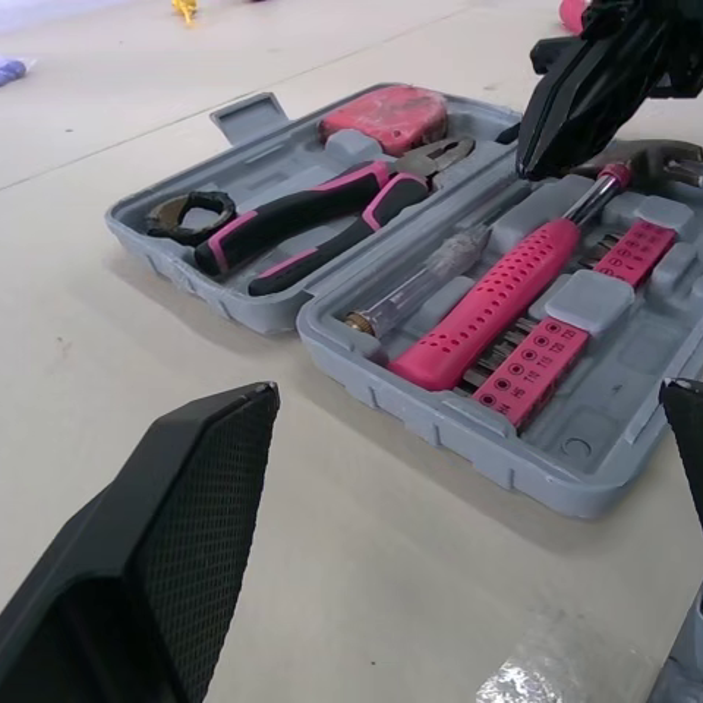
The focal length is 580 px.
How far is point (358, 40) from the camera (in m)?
0.510
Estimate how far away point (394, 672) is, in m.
0.127
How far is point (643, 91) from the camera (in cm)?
21.2
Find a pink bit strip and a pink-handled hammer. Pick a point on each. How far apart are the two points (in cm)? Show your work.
Pink bit strip: at (547, 361), depth ≈ 17.8 cm
Pink-handled hammer: at (503, 292), depth ≈ 19.8 cm
Gap across the image ≈ 2.6 cm
Depth gap = 19.8 − 17.8 = 2.0 cm
Straight-line distance = √(gap across the image² + depth gap²) = √(2.6² + 2.0²) = 3.3 cm
